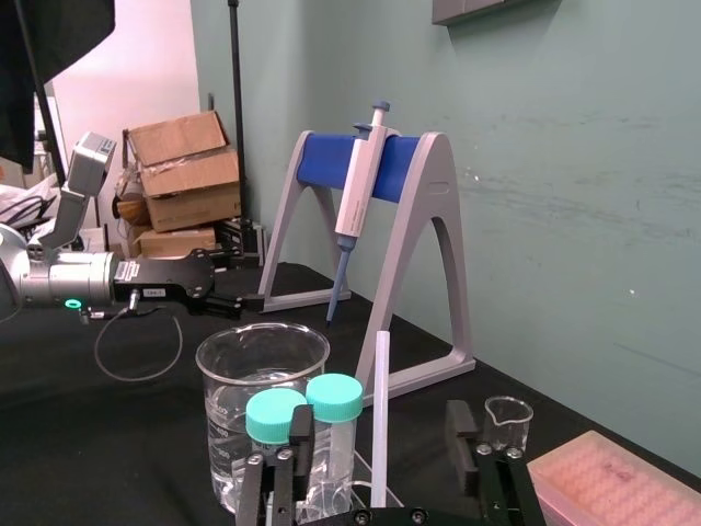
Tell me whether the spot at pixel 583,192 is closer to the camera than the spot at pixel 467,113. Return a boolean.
True
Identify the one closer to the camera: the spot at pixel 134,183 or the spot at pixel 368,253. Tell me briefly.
The spot at pixel 368,253, by the look of it.
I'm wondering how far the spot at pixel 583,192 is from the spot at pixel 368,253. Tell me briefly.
roughly 624 millimetres
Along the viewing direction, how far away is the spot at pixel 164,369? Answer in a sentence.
It's roughly 471 millimetres from the lens.
